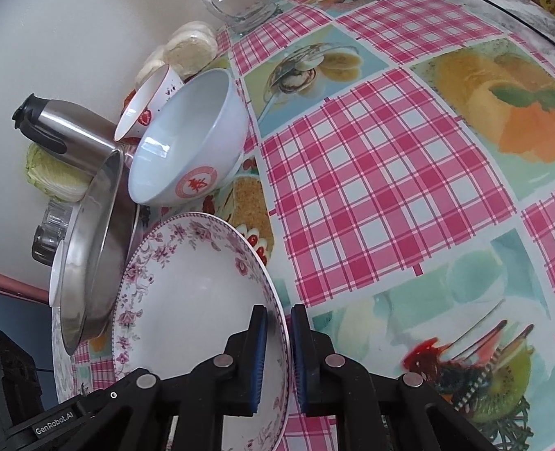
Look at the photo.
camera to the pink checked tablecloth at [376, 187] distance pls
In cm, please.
Roughly 12 centimeters from the viewpoint.
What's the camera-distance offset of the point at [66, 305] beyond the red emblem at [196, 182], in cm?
The point at [66, 305] is 9 centimeters farther back.
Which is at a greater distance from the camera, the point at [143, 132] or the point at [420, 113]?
The point at [143, 132] is the farther one.
